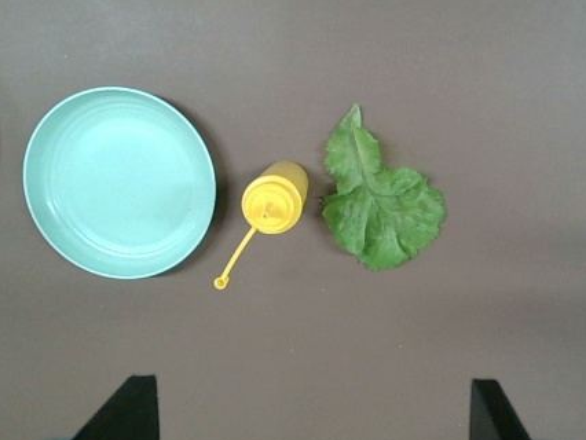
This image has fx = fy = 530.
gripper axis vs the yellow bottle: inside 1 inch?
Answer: Nope.
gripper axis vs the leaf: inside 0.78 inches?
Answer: Nope.
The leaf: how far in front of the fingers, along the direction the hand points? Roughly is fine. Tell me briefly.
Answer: Depth-wise, along the approach, the leaf lies in front of the fingers by 15 inches.
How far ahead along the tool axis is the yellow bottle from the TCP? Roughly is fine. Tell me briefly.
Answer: The approach-axis offset between the TCP and the yellow bottle is 10 inches.
